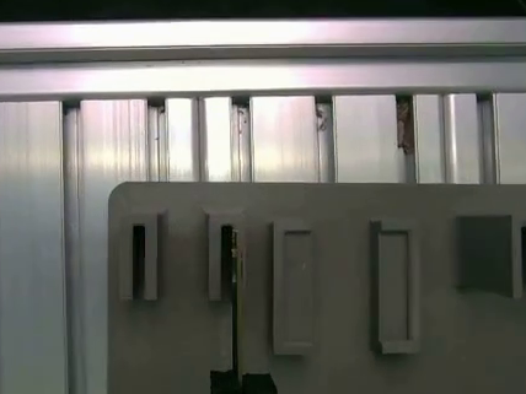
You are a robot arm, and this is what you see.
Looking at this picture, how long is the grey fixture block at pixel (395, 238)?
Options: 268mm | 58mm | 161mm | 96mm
58mm
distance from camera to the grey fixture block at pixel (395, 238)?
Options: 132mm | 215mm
215mm
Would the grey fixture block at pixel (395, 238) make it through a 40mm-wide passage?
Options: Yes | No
Yes
